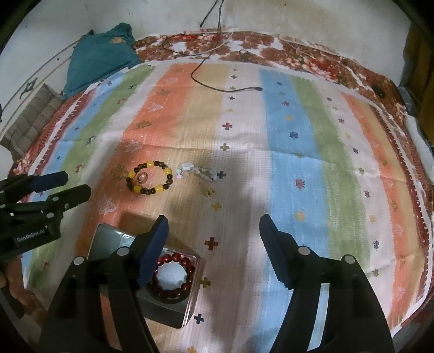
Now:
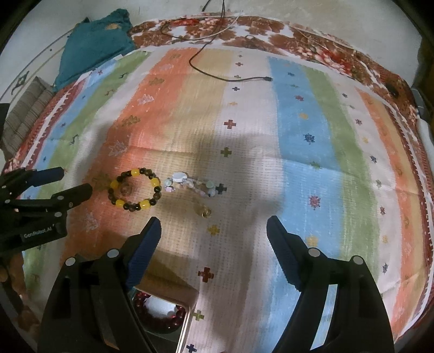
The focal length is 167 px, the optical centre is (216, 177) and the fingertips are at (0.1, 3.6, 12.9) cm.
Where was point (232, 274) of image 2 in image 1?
[233, 241]
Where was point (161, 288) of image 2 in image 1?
[174, 253]
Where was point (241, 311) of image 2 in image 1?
[243, 274]
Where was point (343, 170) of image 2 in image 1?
[325, 159]
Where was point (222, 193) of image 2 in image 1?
[223, 178]
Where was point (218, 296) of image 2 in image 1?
[222, 261]
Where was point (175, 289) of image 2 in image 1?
[185, 254]
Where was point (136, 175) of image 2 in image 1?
[151, 166]
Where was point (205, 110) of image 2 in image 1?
[206, 116]
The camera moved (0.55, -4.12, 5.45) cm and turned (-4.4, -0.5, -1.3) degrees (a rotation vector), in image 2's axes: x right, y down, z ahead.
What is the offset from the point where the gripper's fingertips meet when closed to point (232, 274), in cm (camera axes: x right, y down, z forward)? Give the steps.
Match in image 1: (233, 241)
Lens distortion: too large to triangulate
Depth by eye ≈ 17.3 cm
Right of the camera ≈ 1.9 cm
Down from the camera ≈ 11.4 cm
From the fingertips = (right, down, depth) − fingertips = (1.9, 11.4, 17.3) − (0.1, 3.6, 12.9) = (1.8, 7.8, 4.4) cm
If I closed now, would that point be between the fingertips? no
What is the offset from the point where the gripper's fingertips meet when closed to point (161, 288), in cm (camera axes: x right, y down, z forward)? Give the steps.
Match in image 1: (174, 253)
Lens distortion: too large to triangulate
Depth by eye ≈ 13.7 cm
Right of the camera ≈ -5.6 cm
Down from the camera ≈ 11.3 cm
From the fingertips = (right, down, depth) − fingertips = (-5.6, 11.3, 13.7) − (0.1, 3.6, 12.9) = (-5.7, 7.7, 0.8) cm
If I closed now, would that point be between the fingertips? no
